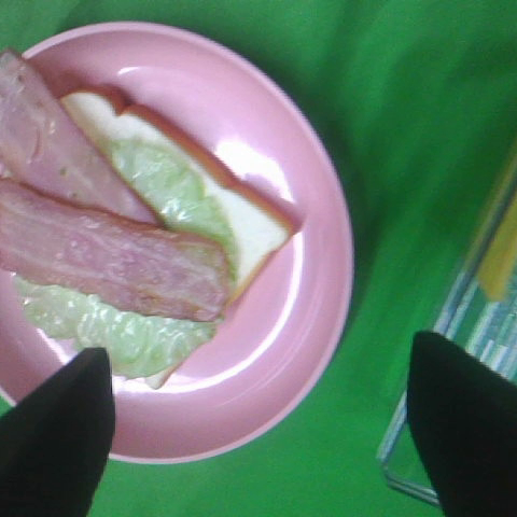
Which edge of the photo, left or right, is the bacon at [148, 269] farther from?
right

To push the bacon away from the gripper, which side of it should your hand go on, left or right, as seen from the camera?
right

